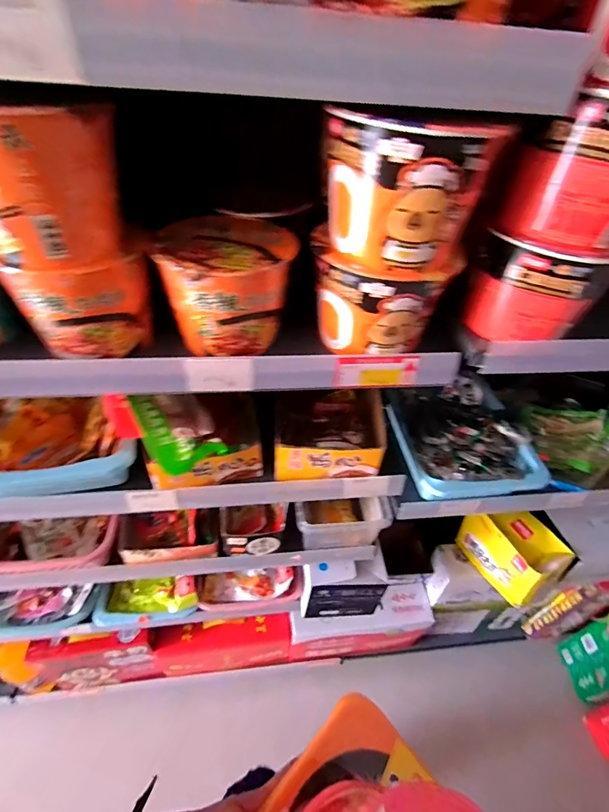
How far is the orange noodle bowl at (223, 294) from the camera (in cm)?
39.8
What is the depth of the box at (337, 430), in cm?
59.0
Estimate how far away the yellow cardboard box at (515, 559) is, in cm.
90.5
